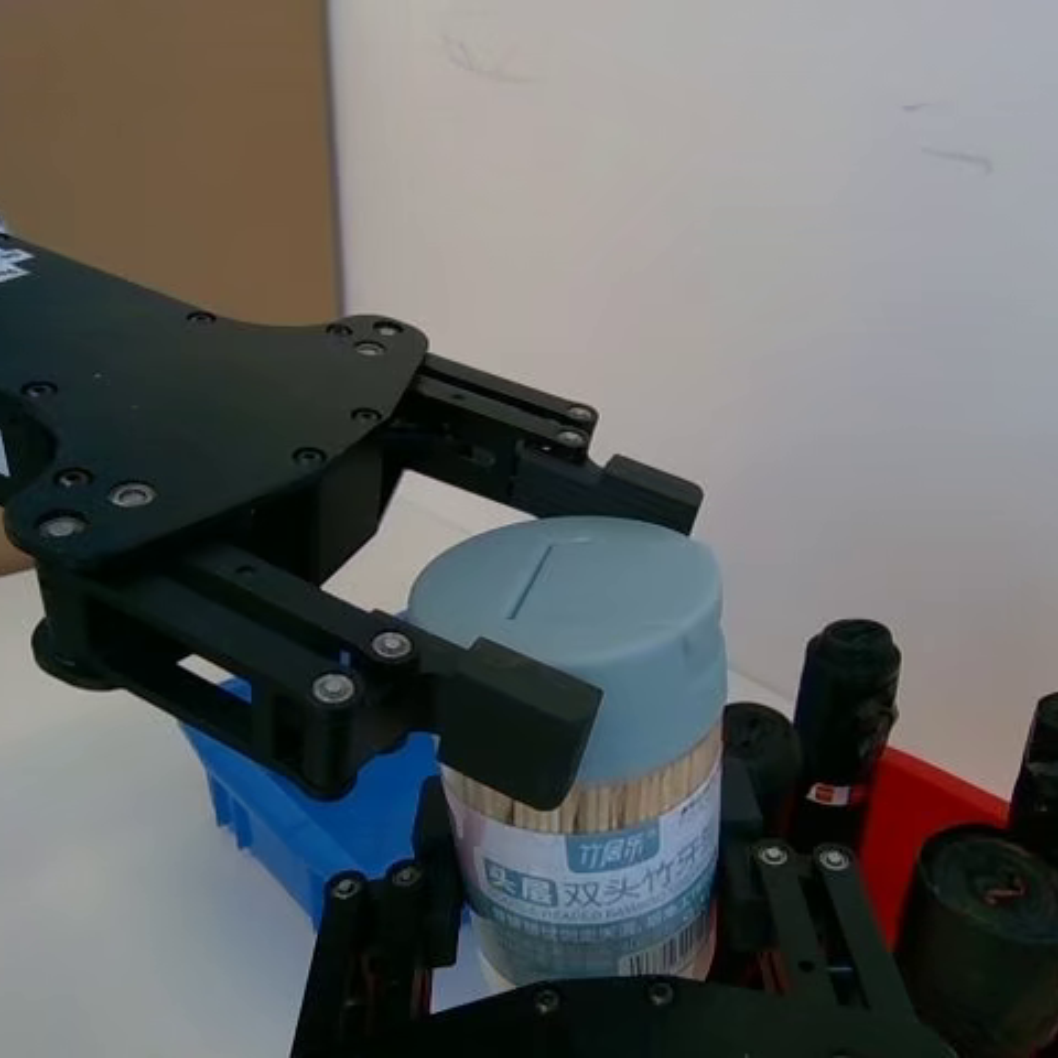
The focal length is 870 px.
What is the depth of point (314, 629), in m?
0.110
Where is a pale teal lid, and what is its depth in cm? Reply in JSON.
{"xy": [609, 600], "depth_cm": 12.2}
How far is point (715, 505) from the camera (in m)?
0.603
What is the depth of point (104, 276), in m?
0.163
